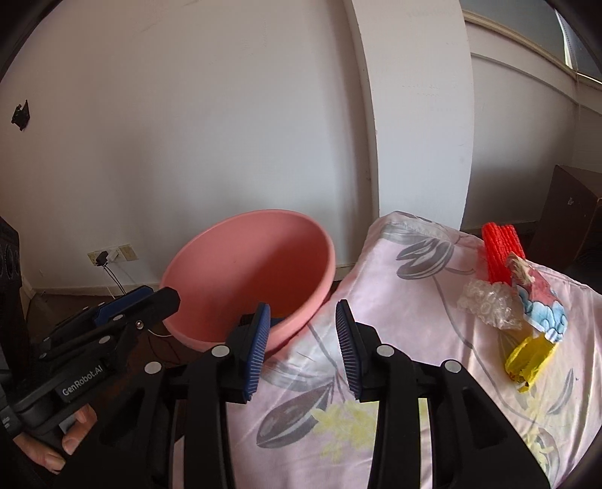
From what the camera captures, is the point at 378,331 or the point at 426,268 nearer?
the point at 378,331

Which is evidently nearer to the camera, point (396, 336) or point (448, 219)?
point (396, 336)

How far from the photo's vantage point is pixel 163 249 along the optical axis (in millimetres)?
828

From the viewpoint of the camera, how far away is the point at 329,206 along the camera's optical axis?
698 mm

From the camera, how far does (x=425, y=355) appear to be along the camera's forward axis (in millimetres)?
172

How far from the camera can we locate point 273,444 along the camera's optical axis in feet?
0.44

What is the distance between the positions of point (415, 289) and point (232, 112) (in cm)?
58.5

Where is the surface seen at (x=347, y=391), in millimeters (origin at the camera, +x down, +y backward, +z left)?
(119, -164, -38)

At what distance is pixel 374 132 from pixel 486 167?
610 millimetres

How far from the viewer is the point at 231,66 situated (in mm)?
434

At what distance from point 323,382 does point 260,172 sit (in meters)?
0.58

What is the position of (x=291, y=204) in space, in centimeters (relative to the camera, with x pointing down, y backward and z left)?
(-13.3, -69.9, 3.4)

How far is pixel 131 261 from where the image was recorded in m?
0.88

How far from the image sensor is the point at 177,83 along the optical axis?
44.9 centimetres

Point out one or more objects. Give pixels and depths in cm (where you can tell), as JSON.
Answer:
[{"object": "floral cloth", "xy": [395, 301], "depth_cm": 22.4}, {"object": "white pillar", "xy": [414, 113], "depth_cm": 40.6}, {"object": "pink bucket", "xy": [245, 271], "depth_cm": 39.2}, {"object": "yellow wrapper", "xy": [529, 359]}, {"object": "colourful wrapper", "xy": [542, 301]}, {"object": "red foam net", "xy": [502, 252]}]

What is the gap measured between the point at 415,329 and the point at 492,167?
0.90 meters

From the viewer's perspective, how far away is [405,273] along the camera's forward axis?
0.25 metres

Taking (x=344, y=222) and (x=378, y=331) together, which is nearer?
(x=378, y=331)
